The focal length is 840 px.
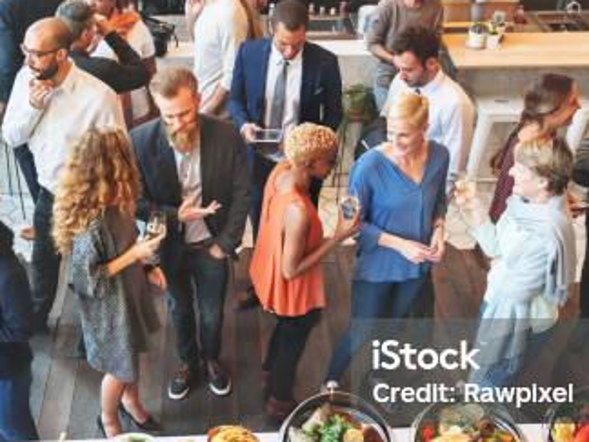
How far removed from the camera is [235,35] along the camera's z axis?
14.1 ft

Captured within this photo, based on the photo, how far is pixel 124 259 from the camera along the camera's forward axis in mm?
3002

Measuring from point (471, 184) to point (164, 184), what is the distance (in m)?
1.25

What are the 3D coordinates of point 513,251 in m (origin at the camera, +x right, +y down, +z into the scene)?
(0.81, 0.12, 3.15)

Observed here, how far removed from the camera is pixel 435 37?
3.73 metres

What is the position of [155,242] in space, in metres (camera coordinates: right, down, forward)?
(-0.50, 0.08, 2.98)

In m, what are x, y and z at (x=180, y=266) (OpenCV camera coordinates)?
(-0.51, 0.20, 3.68)

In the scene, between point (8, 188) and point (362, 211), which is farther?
point (8, 188)

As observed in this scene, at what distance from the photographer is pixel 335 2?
7.10m

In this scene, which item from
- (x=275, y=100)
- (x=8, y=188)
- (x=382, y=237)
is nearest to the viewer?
(x=382, y=237)

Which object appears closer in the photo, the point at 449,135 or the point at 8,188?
the point at 449,135

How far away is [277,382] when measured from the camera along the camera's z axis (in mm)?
3672

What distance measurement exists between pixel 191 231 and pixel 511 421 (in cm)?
158

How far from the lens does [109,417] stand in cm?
345

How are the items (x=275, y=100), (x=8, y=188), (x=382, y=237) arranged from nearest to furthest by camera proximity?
(x=382, y=237), (x=275, y=100), (x=8, y=188)

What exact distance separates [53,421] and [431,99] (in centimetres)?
225

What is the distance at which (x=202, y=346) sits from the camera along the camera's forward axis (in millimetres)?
3954

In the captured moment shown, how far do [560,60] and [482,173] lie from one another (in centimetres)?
87

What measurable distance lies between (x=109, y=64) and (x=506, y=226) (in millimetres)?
2011

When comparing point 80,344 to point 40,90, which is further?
point 80,344

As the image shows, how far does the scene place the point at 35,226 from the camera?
398cm

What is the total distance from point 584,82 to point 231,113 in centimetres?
262

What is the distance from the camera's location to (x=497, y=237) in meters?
3.28
